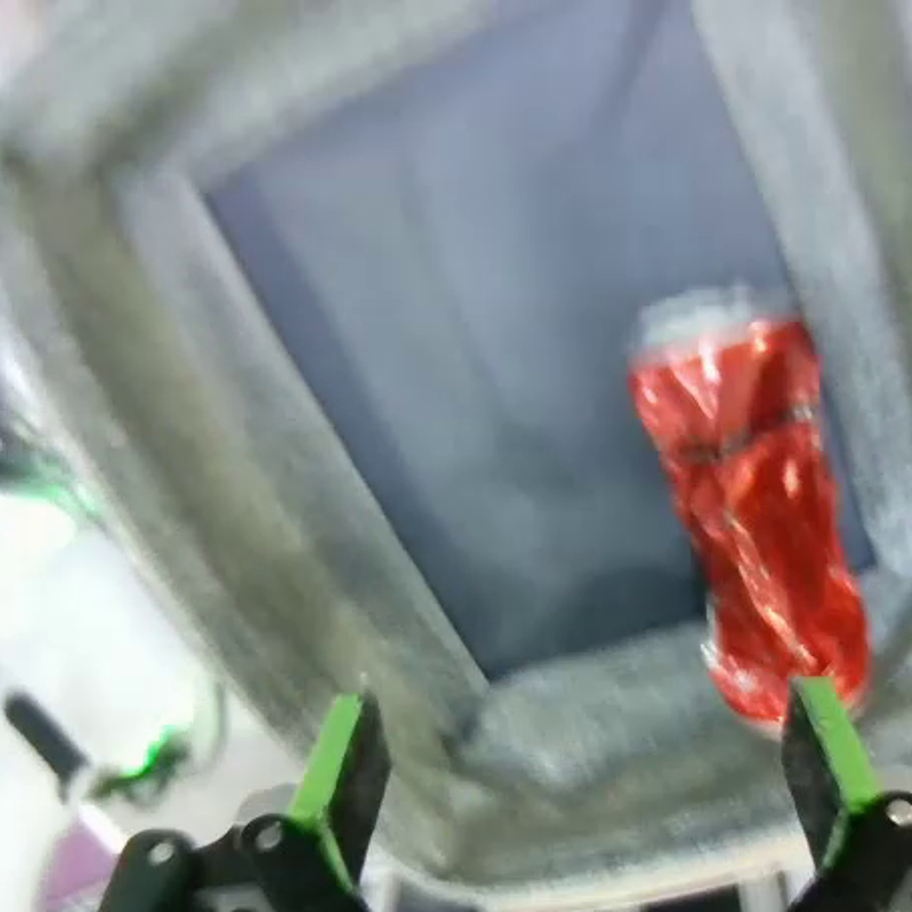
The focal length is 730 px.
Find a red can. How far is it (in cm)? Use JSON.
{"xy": [751, 514], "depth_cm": 20.9}
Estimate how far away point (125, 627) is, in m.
0.390
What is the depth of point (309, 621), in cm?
23.4
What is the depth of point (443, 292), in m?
0.219
